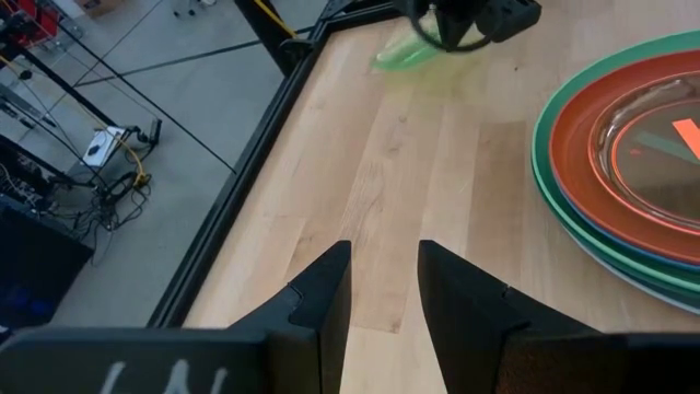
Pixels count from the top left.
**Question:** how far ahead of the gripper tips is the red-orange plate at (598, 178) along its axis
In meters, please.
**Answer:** 0.158 meters

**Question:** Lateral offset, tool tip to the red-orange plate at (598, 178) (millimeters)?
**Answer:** 174 millimeters right

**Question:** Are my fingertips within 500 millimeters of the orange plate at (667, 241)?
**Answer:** yes

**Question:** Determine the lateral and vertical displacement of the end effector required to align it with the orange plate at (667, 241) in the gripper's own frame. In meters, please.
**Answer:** 0.184 meters right, then 0.042 meters down

